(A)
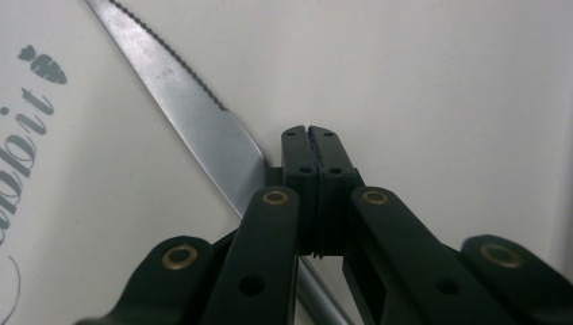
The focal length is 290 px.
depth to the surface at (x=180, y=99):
4.3 inches
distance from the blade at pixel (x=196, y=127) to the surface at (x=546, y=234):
5.7 inches
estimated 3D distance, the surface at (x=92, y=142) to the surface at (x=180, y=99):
1.5 inches
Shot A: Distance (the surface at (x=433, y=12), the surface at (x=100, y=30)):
5.5 inches
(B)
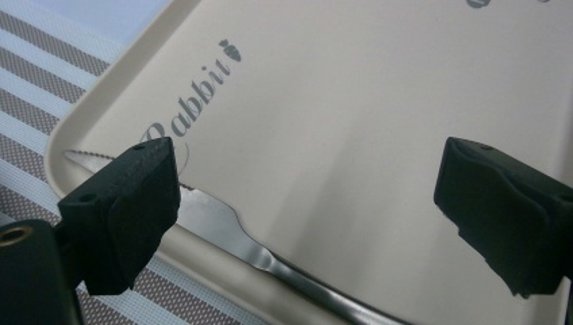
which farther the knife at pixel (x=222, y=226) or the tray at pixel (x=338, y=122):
the tray
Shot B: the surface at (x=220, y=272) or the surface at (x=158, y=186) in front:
the surface at (x=158, y=186)
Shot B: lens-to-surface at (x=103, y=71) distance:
7.3 inches
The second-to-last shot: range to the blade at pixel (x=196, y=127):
4.1 inches
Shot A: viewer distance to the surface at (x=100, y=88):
4.4 inches
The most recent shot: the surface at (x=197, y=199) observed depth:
6.3 inches
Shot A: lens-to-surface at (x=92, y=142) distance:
4.3 inches
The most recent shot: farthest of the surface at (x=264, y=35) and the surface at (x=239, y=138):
the surface at (x=264, y=35)
